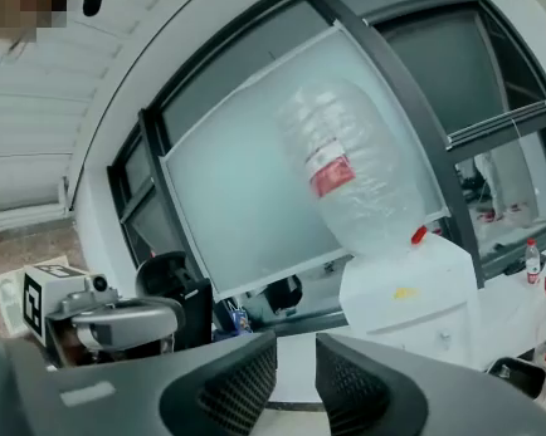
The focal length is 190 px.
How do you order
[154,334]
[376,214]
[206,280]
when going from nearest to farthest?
[154,334] < [376,214] < [206,280]

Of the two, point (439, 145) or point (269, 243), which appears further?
point (269, 243)

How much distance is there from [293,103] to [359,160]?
0.200m

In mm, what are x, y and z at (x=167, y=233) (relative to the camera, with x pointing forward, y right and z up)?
(1657, -964, -120)

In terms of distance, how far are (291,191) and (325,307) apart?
0.830m

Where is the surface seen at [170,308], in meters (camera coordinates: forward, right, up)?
(0.143, -0.089, -0.074)

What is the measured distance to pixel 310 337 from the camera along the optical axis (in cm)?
100.9

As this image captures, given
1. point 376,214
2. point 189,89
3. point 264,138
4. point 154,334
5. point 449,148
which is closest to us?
point 154,334

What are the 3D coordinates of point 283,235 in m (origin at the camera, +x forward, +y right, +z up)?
(1.106, 0.062, -0.102)

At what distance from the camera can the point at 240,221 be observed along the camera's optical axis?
48.38 inches

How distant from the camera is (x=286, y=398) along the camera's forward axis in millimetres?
841

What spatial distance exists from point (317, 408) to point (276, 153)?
4.879 feet

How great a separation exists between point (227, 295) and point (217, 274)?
7.14 inches

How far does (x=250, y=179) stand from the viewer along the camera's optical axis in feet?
3.807

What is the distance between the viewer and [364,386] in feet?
0.173

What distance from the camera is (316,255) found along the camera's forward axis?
3.397 feet

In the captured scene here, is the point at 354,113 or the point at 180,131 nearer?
the point at 354,113

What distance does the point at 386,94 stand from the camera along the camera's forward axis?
2.583ft

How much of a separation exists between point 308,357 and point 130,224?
218.4cm

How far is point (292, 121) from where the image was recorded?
42.9cm

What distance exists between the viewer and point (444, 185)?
25.70 inches

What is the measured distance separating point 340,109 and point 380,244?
1.000ft

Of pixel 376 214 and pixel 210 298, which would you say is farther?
pixel 210 298
